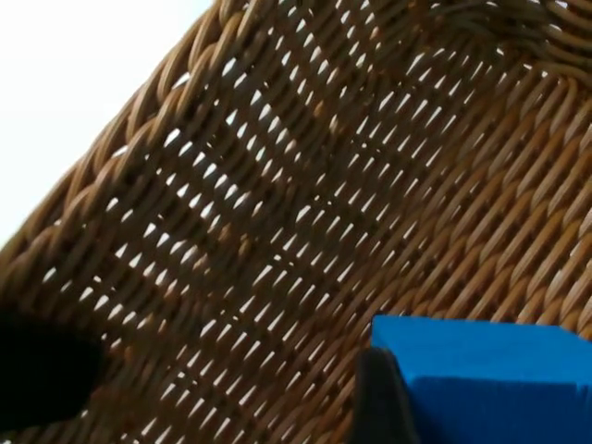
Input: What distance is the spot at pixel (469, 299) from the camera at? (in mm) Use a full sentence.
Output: The range from the camera to the spot at pixel (469, 299) is 223 millimetres.
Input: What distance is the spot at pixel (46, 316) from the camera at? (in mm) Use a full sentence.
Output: The range from the camera to the spot at pixel (46, 316) is 158 millimetres.
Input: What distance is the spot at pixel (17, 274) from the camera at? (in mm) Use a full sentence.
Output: The range from the camera to the spot at pixel (17, 274) is 148 millimetres.
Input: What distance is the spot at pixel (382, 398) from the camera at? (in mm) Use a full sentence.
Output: The range from the camera to the spot at pixel (382, 398) is 94 millimetres.
